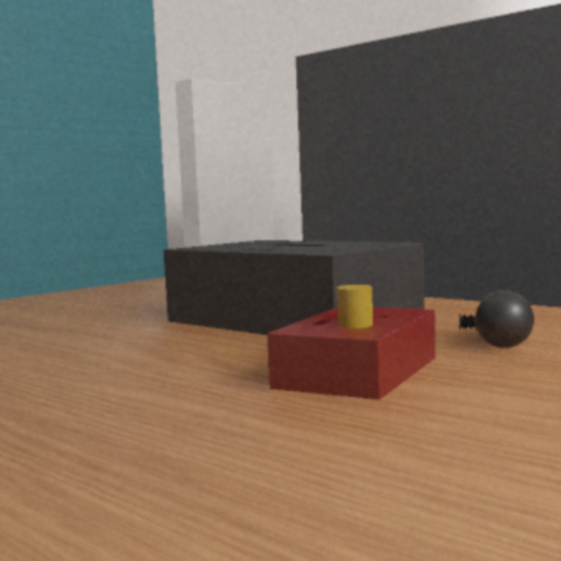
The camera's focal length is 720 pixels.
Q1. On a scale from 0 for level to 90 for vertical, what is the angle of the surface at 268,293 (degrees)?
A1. 90

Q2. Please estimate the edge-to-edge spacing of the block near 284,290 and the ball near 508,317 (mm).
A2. 94

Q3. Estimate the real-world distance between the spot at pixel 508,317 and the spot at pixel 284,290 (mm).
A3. 184

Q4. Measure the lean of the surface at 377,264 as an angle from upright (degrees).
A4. 0

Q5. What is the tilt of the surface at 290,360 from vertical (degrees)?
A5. 0

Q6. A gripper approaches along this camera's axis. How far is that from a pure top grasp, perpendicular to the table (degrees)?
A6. 83

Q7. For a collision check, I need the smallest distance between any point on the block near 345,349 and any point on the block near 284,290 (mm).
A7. 25

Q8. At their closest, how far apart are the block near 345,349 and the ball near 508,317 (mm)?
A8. 39

